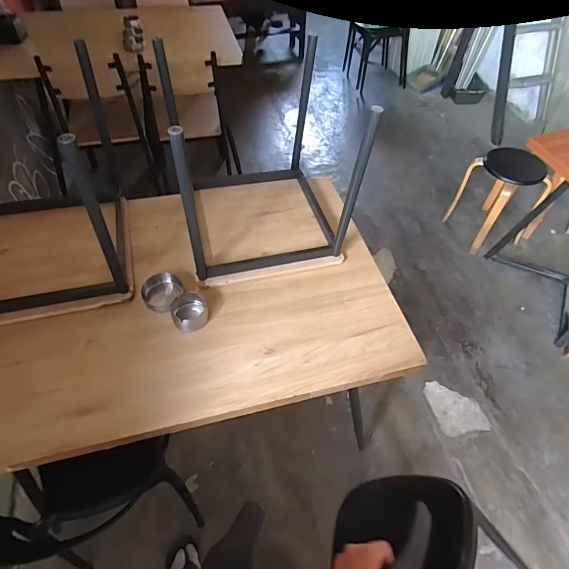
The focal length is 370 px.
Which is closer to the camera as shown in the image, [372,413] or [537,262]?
[372,413]

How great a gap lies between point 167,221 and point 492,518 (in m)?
1.492

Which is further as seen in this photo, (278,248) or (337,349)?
(278,248)

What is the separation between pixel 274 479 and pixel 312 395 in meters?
0.774

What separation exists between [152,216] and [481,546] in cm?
151.7

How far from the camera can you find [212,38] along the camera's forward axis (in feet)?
6.265

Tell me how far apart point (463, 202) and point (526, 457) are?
1.541 m

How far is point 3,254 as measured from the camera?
953mm

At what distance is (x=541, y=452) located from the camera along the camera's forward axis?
1457 millimetres

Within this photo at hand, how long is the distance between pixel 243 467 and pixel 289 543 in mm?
292

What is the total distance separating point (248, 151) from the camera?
2.812 m

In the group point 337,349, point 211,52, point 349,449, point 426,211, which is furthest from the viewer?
point 426,211

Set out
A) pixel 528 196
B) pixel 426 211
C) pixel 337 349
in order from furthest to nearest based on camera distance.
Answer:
1. pixel 426 211
2. pixel 528 196
3. pixel 337 349

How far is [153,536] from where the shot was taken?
1243mm

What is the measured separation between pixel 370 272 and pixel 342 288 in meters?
0.097

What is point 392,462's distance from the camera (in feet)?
4.729

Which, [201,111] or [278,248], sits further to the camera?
[201,111]

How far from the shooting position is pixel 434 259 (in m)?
2.006

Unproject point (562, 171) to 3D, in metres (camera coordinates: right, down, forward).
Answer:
(1.002, -0.407, 1.346)

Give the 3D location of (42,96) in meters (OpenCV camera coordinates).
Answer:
(-1.334, -1.036, 2.061)

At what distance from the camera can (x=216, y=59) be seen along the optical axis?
1839 mm

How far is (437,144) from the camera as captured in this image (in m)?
2.616

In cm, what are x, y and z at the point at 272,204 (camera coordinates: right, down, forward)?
(-3.8, -24.8, 115.4)
